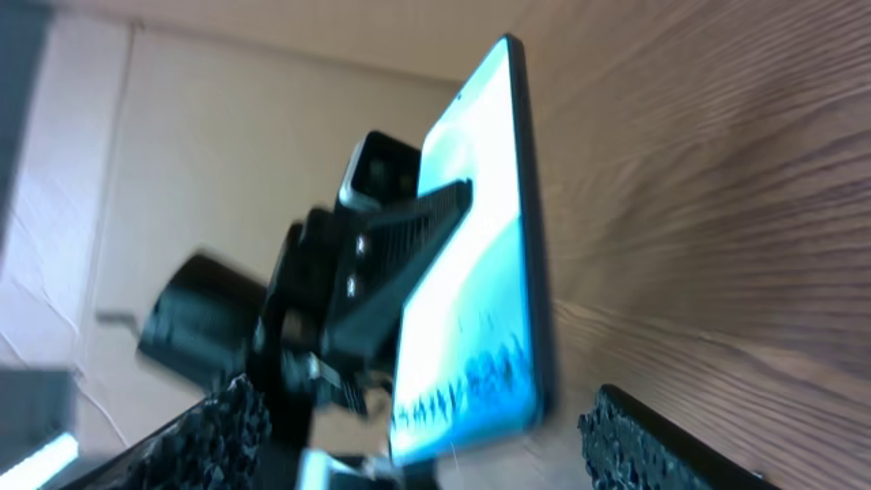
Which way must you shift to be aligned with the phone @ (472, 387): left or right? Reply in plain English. To reach the phone @ (472, 387), the hand has to go right.
